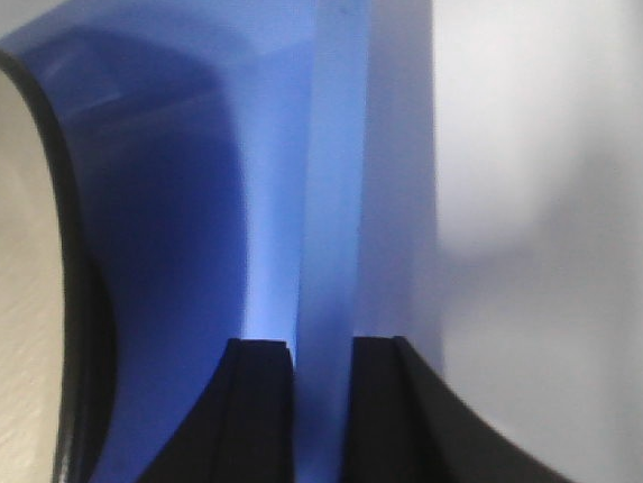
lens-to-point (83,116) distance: 0.248 m
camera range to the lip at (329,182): 0.102 m
